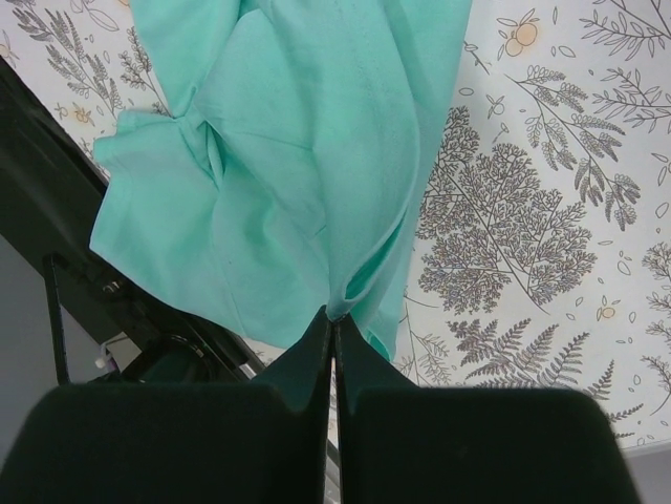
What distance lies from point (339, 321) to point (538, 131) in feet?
0.570

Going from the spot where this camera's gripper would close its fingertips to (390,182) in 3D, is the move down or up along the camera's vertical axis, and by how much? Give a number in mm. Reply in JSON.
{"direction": "up", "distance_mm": 55}

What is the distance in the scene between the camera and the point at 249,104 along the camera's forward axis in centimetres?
21.9

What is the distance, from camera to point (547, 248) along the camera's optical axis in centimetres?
25.1

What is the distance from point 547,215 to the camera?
24.2 cm

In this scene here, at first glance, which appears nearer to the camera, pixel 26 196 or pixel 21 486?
pixel 21 486

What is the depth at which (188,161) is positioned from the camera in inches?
10.32

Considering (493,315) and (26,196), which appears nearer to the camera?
(493,315)

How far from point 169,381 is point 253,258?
0.393 feet

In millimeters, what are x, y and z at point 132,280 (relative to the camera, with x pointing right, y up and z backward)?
(-168, -20, -339)

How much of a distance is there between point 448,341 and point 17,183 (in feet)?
1.183

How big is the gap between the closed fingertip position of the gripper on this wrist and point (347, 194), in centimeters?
7.2

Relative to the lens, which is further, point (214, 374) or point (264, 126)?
point (214, 374)

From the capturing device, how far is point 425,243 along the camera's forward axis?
0.268 meters

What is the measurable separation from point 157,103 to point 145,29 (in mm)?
43

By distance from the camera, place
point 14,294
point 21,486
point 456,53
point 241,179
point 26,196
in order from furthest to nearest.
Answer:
point 14,294, point 26,196, point 241,179, point 456,53, point 21,486

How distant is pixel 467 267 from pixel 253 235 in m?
0.141

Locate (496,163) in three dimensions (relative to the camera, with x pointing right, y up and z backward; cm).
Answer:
(9.2, 5.3, -23.5)

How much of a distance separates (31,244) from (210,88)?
24.9cm

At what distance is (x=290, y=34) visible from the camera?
0.658 ft

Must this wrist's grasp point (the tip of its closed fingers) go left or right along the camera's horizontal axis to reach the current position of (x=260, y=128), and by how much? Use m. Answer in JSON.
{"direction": "left", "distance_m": 0.039}

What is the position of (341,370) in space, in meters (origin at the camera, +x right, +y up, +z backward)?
(0.001, -0.024, -0.086)

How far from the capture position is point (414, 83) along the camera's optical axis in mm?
204

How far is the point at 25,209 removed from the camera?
0.339m

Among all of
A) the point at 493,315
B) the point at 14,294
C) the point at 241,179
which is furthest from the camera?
the point at 14,294

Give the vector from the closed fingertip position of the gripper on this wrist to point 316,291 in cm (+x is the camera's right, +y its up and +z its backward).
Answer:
(-1.2, -0.5, -13.8)

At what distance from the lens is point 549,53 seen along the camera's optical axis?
205mm
